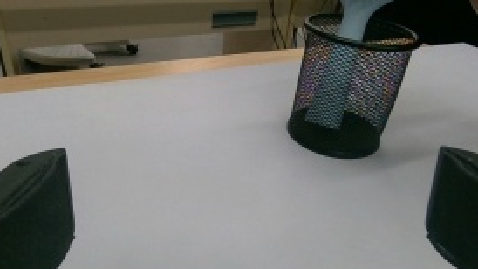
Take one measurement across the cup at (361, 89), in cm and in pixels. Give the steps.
Actual span ≈ 7.7 cm
Opposite edges: (299, 79), (397, 95)
Span in the image = √((397 − 299)² + (95 − 79)²) = 99 px
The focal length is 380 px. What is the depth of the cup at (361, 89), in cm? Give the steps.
Depth = focal length × actual span / span in the image = 380 × 7.7 / 99 = 29.6 cm
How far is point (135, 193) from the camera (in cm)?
26.3
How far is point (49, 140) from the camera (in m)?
0.31
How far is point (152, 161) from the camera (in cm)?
29.6
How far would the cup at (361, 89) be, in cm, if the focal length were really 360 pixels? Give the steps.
Depth = focal length × actual span / span in the image = 360 × 7.7 / 99 = 28.0 cm
